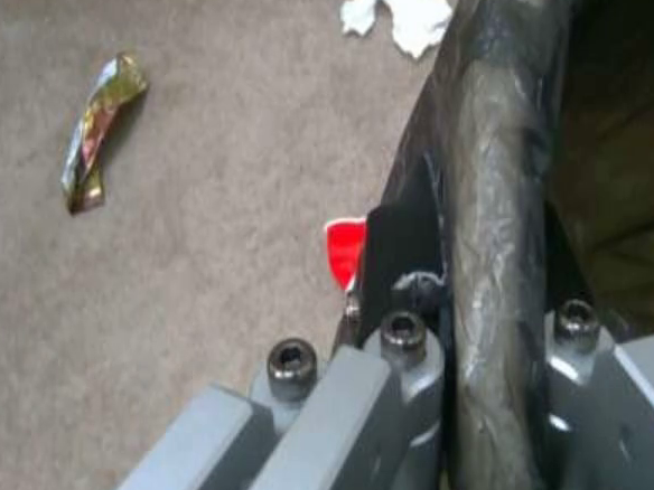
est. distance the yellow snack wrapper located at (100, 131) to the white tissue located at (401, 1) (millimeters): 428
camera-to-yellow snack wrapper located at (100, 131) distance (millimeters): 701
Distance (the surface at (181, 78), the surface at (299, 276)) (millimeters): 321
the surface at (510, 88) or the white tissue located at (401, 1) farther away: white tissue located at (401, 1)
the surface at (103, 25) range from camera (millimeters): 853
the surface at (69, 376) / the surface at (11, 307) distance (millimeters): 105
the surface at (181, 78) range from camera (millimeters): 779
